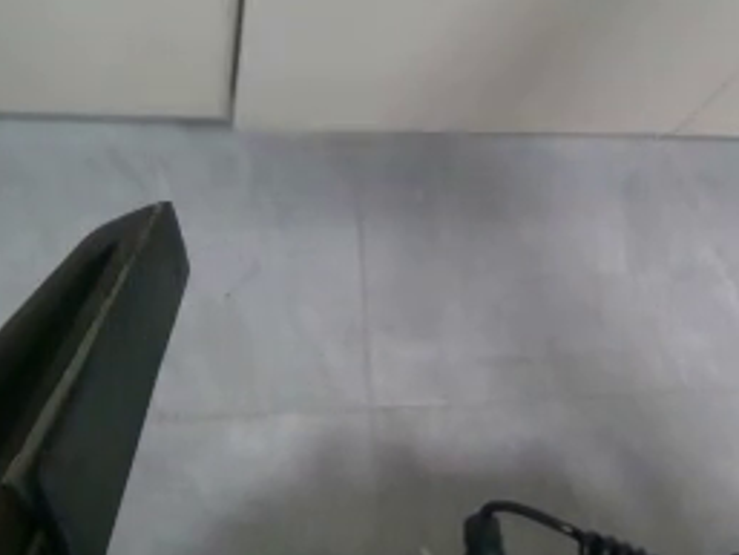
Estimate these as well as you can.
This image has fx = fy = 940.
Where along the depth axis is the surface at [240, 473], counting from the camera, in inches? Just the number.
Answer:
29.8
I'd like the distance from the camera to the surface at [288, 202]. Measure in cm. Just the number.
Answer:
82.9
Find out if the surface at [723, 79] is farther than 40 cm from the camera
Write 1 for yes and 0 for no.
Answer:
1
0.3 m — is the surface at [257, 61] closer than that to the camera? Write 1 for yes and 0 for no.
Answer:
0
